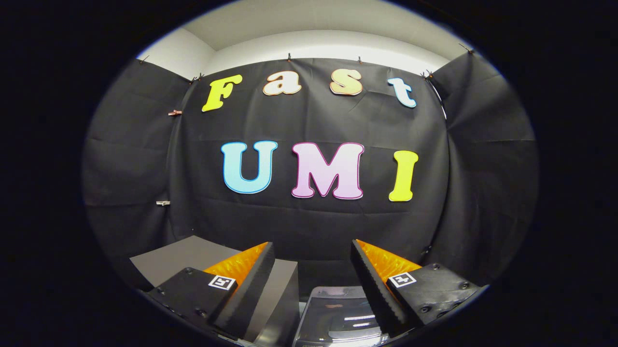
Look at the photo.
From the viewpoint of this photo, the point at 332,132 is 743 mm away.
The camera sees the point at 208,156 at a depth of 750 mm.
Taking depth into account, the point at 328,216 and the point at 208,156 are 776 mm apart.
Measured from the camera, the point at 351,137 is 741 mm away.
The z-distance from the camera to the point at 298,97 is 731 mm.
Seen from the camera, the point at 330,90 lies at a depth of 721 mm.
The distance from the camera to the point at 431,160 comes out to 732 mm.
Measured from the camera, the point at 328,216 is 771 mm away.
